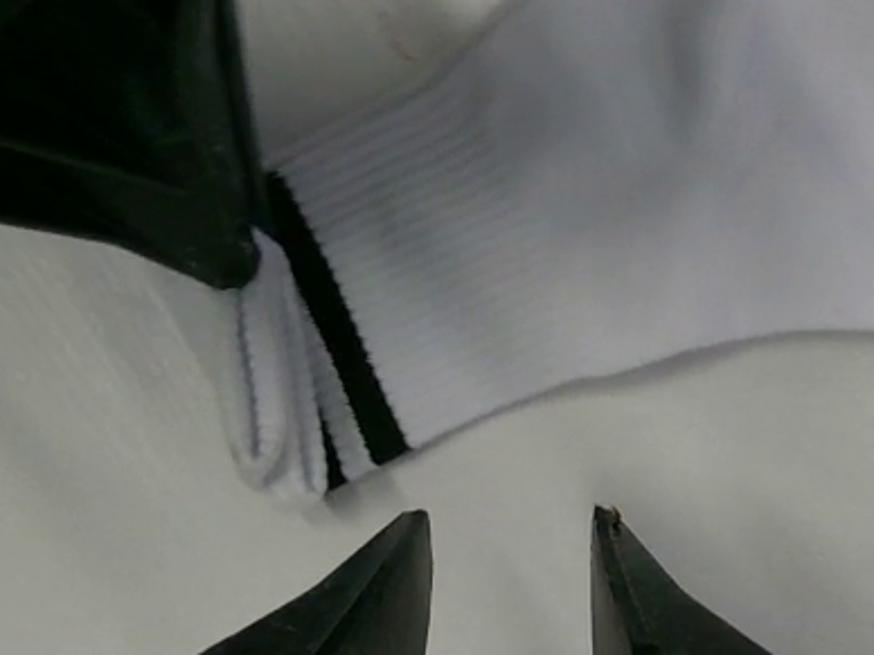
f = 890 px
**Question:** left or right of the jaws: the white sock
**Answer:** right

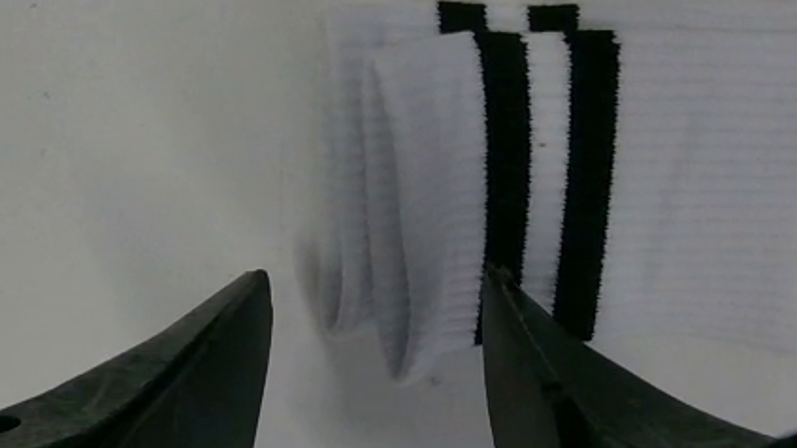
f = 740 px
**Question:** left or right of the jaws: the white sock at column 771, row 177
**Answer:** right

